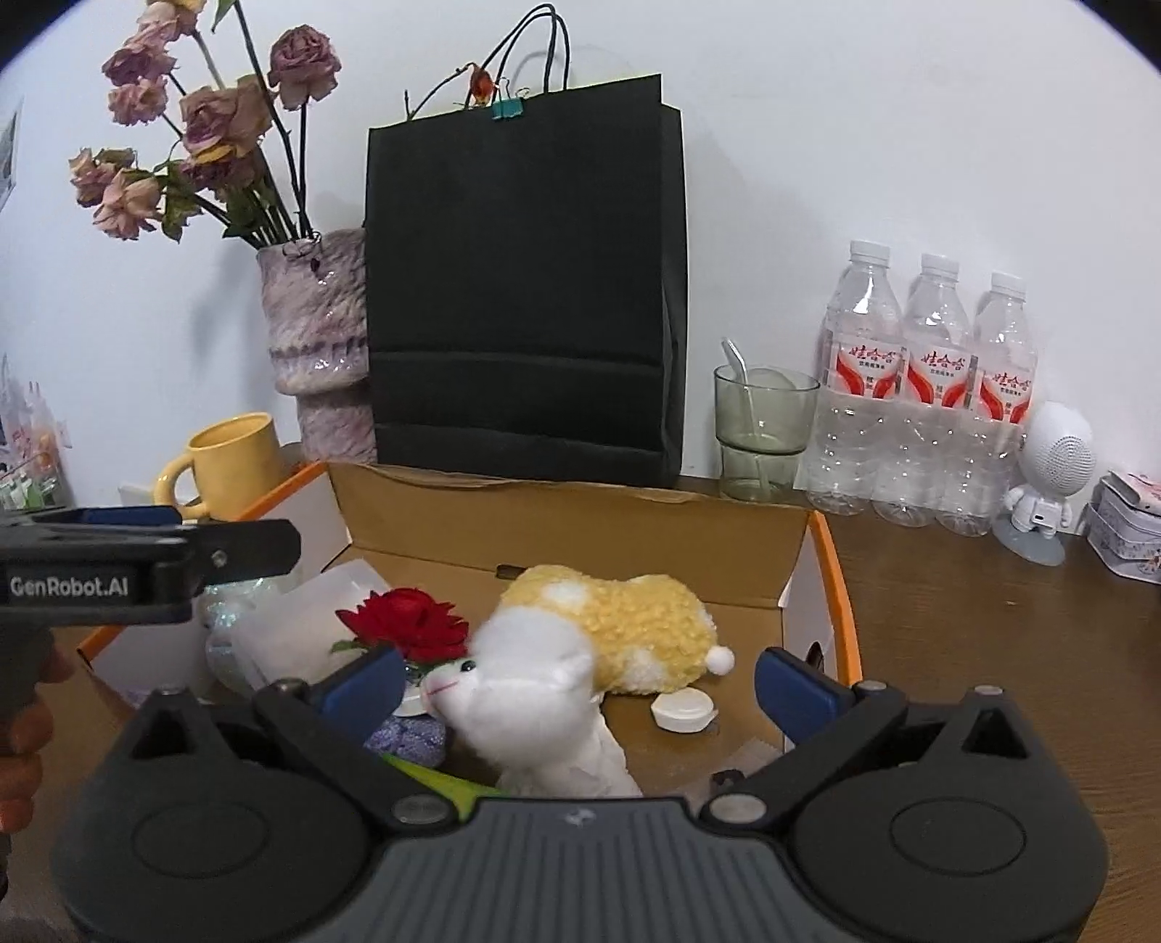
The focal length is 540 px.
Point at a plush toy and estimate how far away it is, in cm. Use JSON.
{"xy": [654, 636], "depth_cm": 23.1}
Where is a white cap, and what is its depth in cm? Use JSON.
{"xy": [872, 253], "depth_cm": 33.3}
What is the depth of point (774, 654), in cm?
12.6
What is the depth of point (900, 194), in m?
0.325
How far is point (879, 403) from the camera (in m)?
0.370
